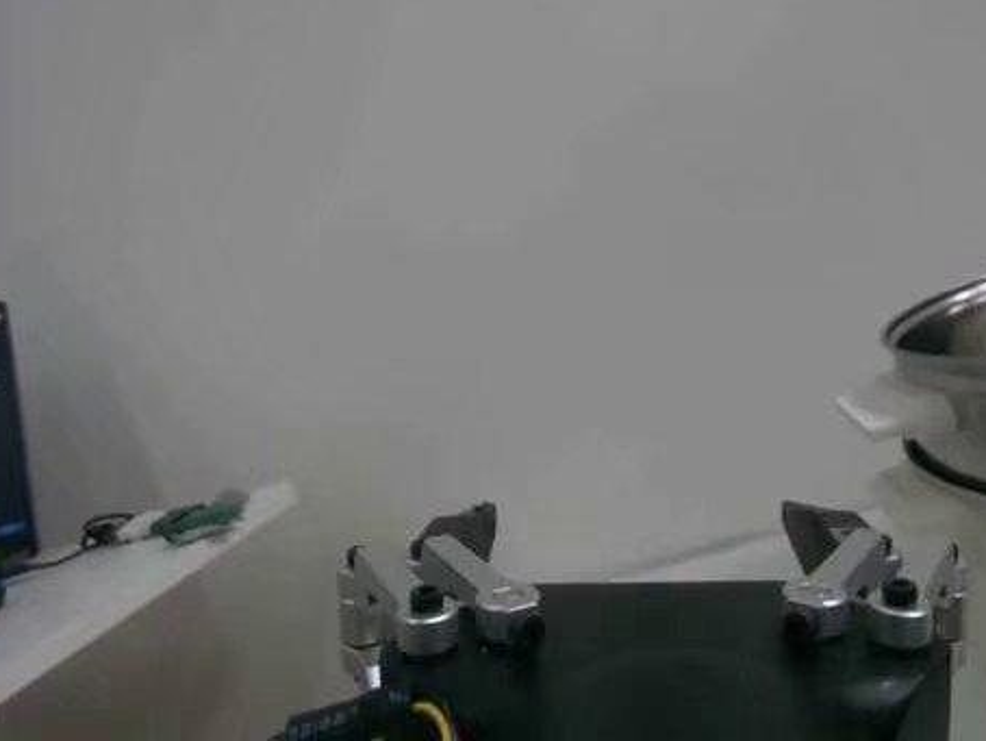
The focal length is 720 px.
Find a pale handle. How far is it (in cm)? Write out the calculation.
Pixel: (893, 409)
Edge pixels: (841, 409), (948, 403)
Size in pixels = sqrt((948 - 841)^2 + (409 - 403)^2) = 107 px
Actual size: about 6.1 cm
Depth = focal length * actual size / size in pixels = 720 * 6.1 / 107 = 41.0 cm
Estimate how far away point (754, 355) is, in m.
0.72
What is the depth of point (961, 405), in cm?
36.2
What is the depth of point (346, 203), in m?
0.73
